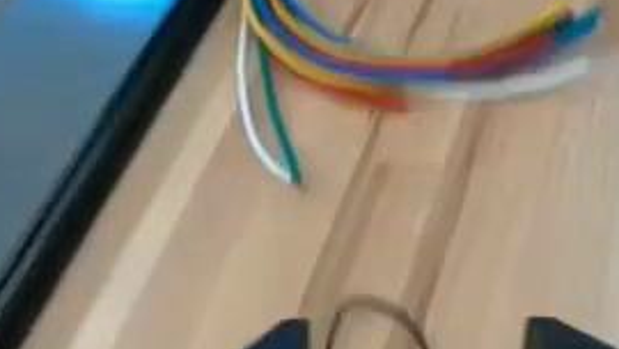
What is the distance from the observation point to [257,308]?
0.321m

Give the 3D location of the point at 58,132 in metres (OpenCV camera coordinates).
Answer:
(-0.678, -0.111, 2.051)

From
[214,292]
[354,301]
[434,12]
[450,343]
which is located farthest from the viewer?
[434,12]

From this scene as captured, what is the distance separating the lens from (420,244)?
12.27 inches

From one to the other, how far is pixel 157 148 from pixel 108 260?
0.076 metres

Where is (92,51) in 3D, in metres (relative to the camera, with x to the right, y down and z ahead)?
(-0.642, -0.360, 2.267)

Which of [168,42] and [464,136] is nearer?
[464,136]

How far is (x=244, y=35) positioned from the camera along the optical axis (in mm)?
452

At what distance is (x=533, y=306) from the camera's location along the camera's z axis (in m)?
0.272

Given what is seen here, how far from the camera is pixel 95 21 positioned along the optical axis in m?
2.381

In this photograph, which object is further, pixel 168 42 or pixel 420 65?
pixel 168 42

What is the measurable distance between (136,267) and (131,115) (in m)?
0.102

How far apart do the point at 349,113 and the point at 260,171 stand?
0.054 meters

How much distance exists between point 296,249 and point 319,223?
0.052 feet

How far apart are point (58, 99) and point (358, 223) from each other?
78.07 inches

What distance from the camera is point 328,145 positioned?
0.371m

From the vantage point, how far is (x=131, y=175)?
1.358ft

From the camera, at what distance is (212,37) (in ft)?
1.555

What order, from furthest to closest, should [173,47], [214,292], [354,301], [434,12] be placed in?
[173,47]
[434,12]
[214,292]
[354,301]

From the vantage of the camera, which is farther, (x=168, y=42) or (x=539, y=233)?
(x=168, y=42)

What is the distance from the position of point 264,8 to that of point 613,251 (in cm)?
26.1

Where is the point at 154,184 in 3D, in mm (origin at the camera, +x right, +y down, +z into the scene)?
(-83, 6, 403)

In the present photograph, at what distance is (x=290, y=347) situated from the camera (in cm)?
9.4
